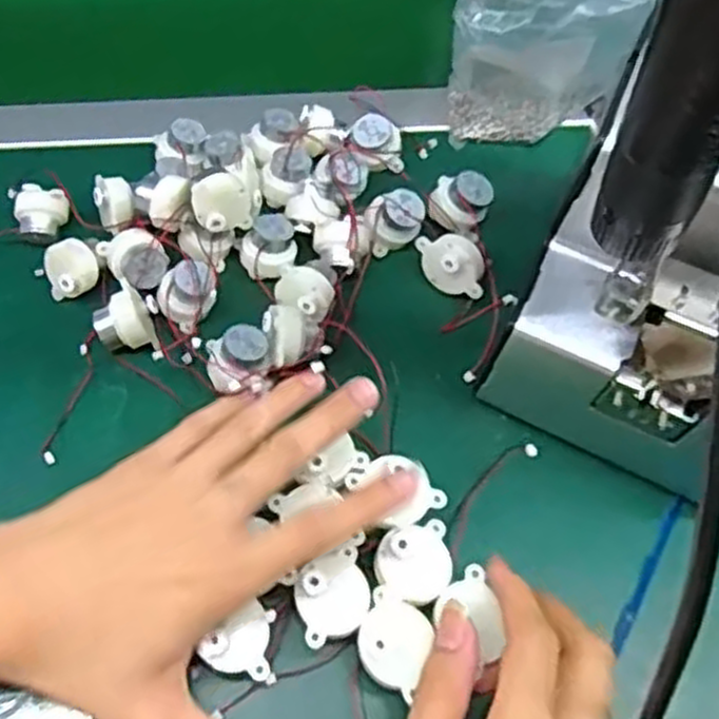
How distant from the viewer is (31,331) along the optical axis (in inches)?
17.10

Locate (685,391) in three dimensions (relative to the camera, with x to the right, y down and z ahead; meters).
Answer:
(0.134, 0.010, 0.378)

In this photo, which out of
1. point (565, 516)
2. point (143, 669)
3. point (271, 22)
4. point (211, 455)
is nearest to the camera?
point (143, 669)

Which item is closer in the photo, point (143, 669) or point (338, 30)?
point (143, 669)

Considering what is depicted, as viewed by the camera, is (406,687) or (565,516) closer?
(406,687)

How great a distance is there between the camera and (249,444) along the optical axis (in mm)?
363

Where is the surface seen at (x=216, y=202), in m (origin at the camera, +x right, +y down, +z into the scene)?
(-0.080, -0.088, 0.431)

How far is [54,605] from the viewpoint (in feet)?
1.016

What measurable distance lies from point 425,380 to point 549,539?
0.097m

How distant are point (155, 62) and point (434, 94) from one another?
265mm

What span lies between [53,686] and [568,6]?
0.441 metres

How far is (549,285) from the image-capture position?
1.291 feet

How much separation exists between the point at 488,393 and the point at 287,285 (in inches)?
4.69

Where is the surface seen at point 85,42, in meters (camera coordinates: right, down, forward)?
(-0.230, -0.269, 0.617)

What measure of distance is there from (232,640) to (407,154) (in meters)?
0.314

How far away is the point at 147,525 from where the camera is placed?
1.101 feet

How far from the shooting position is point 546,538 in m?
0.445

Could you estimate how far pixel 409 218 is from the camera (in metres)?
0.464

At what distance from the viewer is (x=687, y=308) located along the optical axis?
14.64 inches

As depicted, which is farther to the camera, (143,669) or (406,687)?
(406,687)

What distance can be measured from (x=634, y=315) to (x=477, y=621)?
149 mm

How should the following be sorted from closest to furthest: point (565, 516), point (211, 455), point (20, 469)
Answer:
point (211, 455), point (20, 469), point (565, 516)

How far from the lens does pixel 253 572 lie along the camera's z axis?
0.337m
